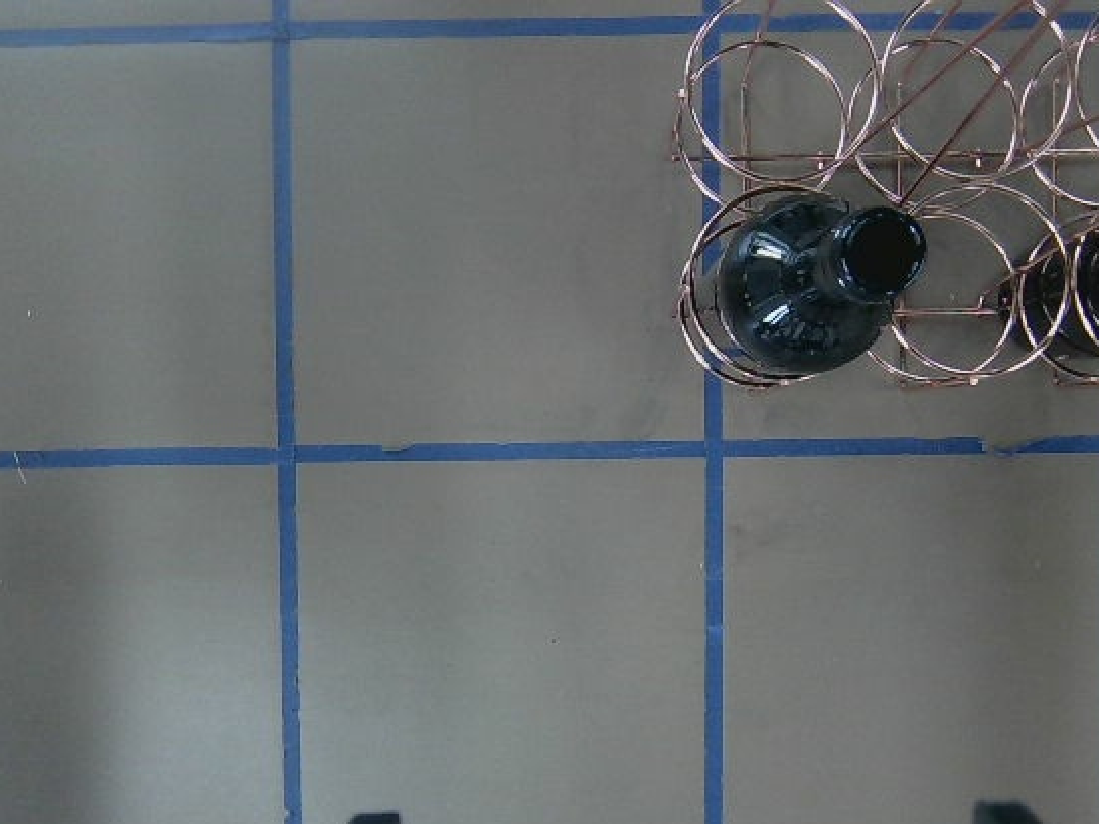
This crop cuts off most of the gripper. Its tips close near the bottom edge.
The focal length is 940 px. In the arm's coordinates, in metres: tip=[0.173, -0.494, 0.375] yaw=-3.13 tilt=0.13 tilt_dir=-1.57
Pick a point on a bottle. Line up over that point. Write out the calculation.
Bottle: pixel (812, 323)
Spot straight below the gripper: (635, 598)
Gap right in the picture ≈ 0.065 m
Gap up in the picture ≈ 0.120 m
Picture right, in the arm's axes = (cos(yaw), sin(yaw)) = (cos(-3.13), sin(-3.13)) = (-1.000, -0.012)
Picture up, in the arm's axes = (-sin(yaw), cos(yaw)) = (0.012, -1.000)
Move = gap right * picture right + gap up * picture up = 0.065 * (-1.000, -0.012) + 0.120 * (0.012, -1.000) = (-0.064, -0.121) m
Goal = tip + move = (0.173, -0.494) + (-0.064, -0.121) = (0.109, -0.615) m
Distance to move = sqrt((-0.064)^2 + (-0.121)^2) = 0.137 m
Already lined up (within 0.02 m)? 0.137 >= 0.02, so no
